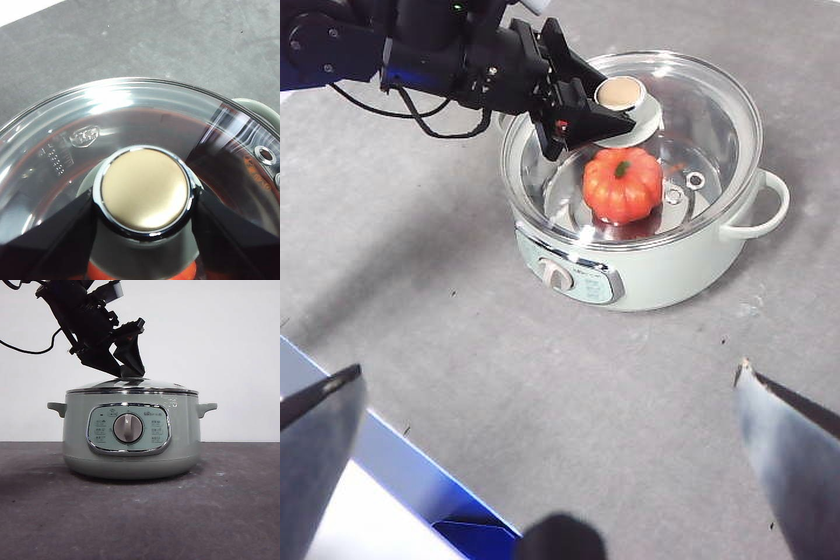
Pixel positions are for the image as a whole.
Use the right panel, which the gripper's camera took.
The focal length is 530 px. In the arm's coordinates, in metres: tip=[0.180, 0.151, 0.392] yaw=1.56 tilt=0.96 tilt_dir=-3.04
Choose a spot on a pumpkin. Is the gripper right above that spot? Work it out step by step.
Pumpkin: pixel (622, 184)
Going straight down, the gripper lands at: (613, 555)
Error right in the picture ≈ 0.029 m
Error up in the picture ≈ 0.298 m
Picture right, in the arm's axes = (cos(yaw), sin(yaw)) = (cos(1.56), sin(1.56)) = (0.011, 1.000)
Picture up, in the arm's axes = (-sin(yaw), cos(yaw)) = (-1.000, 0.011)
Move = error right · picture right + error up · picture up = 0.029 · (0.011, 1.000) + 0.298 · (-1.000, 0.011) = (-0.298, 0.032) m
Goal = tip + move = (0.180, 0.151) + (-0.298, 0.032) = (-0.118, 0.183) m
Distance to move = √((-0.298)² + 0.032²) = 0.300 m
Lined up (within 0.02 m)? 0.300 ≥ 0.02, so no
